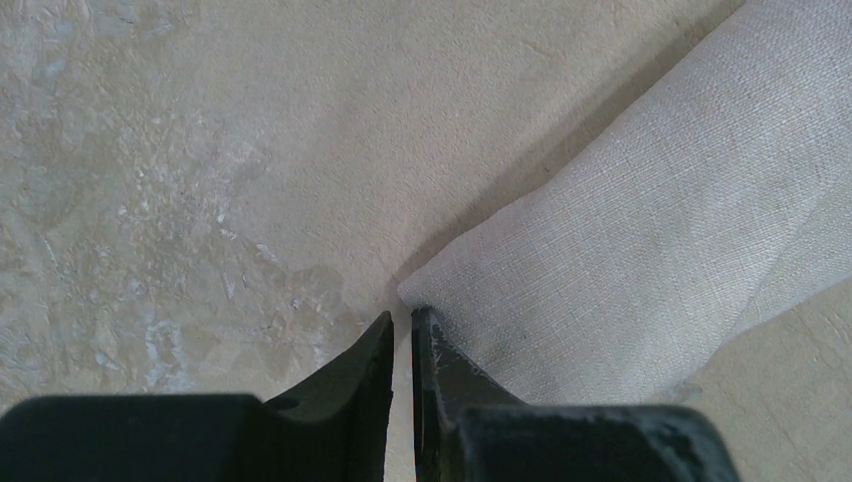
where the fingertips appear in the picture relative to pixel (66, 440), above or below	above
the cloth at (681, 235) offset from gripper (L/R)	right 0.08 m
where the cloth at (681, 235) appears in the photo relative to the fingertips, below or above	above
